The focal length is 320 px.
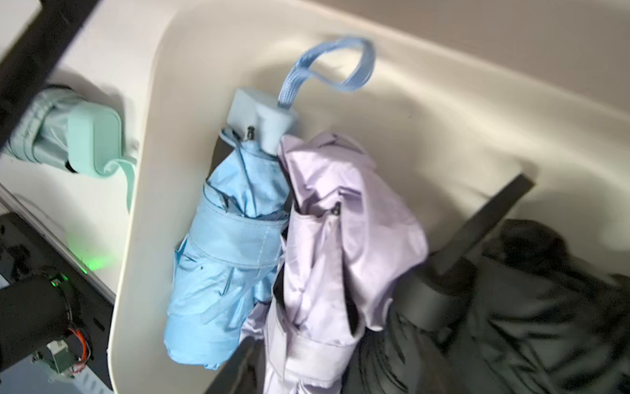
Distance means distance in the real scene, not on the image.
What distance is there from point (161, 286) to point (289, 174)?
122 millimetres

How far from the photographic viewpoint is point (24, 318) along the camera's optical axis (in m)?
0.30

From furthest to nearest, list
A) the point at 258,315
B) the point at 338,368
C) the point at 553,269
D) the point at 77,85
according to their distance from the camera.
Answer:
the point at 77,85
the point at 258,315
the point at 338,368
the point at 553,269

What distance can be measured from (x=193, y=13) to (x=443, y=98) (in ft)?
0.44

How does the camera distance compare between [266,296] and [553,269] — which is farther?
[266,296]

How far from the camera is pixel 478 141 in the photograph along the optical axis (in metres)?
0.17

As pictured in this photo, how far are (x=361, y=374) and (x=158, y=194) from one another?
142mm

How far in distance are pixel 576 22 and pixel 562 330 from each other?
13.5 centimetres

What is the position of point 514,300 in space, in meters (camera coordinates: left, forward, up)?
(-0.083, 0.131, -0.040)

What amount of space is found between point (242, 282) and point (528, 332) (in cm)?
14.4

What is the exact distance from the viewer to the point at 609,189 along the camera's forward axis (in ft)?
0.51

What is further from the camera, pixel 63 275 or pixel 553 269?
pixel 63 275

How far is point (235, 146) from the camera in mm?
168

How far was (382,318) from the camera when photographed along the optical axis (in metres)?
0.16

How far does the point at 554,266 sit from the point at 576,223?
0.04 m

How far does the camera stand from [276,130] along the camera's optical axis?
0.549 ft

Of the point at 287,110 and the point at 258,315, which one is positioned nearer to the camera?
the point at 287,110

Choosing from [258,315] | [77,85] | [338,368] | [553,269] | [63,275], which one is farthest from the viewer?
[63,275]

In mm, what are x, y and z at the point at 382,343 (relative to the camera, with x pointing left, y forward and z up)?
(-34, 160, -66)

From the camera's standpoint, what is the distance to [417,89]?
0.584 ft

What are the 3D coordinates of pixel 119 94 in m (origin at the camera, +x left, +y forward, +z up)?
(0.159, 0.265, 0.079)

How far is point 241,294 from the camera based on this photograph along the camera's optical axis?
0.648 ft

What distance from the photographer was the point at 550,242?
146 millimetres
